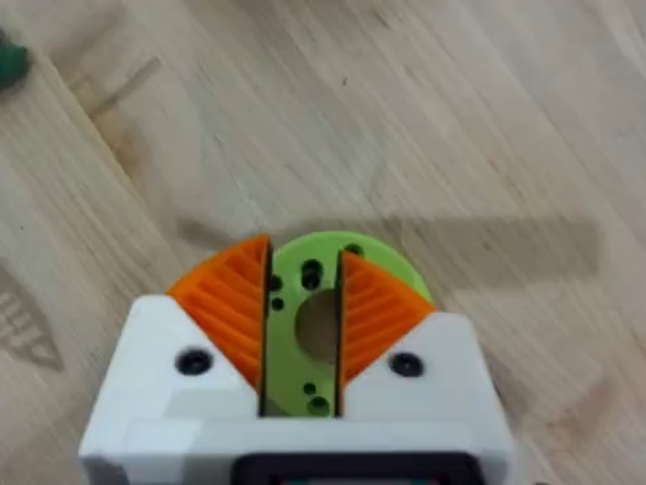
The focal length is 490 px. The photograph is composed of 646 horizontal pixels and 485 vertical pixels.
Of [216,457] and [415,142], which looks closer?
[216,457]

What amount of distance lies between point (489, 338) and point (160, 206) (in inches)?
6.77

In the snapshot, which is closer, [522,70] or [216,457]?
[216,457]

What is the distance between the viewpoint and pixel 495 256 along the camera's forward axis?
24.3 centimetres

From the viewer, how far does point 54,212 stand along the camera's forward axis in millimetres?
242

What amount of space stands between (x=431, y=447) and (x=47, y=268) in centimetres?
21.1

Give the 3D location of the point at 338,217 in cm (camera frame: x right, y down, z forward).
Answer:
(0.7, -1.2, 24.4)

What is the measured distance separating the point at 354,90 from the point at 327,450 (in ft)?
0.613

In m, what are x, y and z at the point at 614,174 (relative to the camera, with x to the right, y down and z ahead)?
(0.139, -0.033, 0.246)

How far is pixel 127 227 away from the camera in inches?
9.51

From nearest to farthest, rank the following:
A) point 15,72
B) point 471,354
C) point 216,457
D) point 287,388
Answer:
point 216,457
point 471,354
point 287,388
point 15,72

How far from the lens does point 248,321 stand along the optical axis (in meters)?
0.154

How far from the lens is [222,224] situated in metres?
0.242

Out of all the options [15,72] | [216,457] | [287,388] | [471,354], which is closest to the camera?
[216,457]

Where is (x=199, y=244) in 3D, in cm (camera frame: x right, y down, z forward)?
(-6.1, 0.1, 24.1)

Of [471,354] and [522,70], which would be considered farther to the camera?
[522,70]

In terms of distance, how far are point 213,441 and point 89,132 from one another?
7.63 inches

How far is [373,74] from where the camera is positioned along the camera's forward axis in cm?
24.8

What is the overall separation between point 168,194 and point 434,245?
0.438 feet

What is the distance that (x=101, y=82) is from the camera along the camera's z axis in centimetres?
24.6

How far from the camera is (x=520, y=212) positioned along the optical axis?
0.245m

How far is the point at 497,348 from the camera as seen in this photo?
24.0 centimetres

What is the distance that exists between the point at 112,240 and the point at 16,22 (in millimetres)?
129
